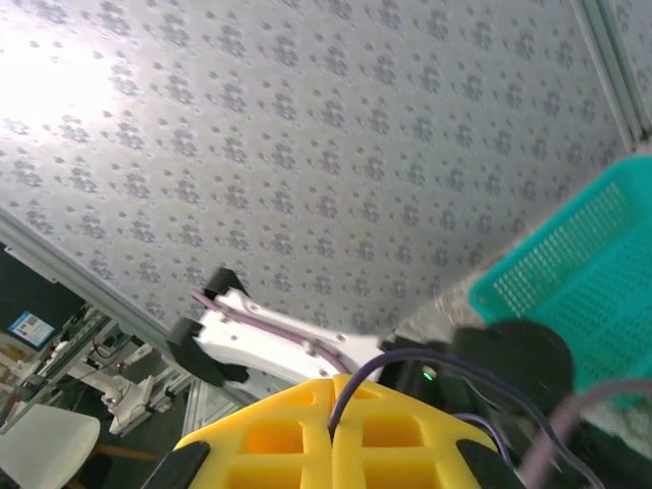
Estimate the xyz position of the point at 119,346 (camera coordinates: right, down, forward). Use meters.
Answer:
(-0.493, 0.242, 0.938)

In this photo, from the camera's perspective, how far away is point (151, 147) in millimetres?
679

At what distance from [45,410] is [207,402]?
2093 millimetres

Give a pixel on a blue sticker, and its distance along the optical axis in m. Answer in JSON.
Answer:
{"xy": [23, 328], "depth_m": 0.808}

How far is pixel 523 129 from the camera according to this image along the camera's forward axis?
78.0cm

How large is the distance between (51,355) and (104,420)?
249.7 centimetres

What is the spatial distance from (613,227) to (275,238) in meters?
0.589

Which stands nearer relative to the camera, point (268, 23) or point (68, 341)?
point (268, 23)

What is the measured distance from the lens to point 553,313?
2.073 feet

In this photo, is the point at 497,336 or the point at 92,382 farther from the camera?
the point at 92,382

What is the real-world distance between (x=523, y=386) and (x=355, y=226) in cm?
60.6

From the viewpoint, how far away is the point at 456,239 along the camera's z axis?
0.858 meters

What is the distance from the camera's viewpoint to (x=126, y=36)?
0.608 metres

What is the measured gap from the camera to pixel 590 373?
535mm

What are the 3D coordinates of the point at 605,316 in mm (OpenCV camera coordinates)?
(406, 104, 575)

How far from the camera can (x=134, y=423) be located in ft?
4.315

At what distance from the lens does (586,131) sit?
2.644 ft
